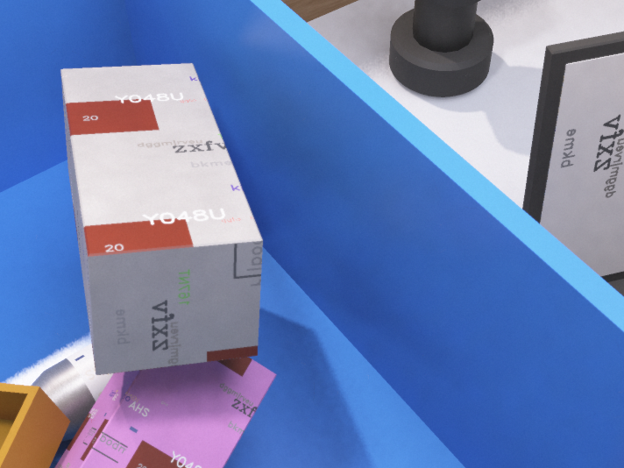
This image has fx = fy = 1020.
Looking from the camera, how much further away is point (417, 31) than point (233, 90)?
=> 174 millimeters
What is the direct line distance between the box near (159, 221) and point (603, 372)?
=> 207 millimeters
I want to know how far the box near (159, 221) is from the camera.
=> 466 millimeters
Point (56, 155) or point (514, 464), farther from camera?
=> Point (56, 155)
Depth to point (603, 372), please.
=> 436 millimeters
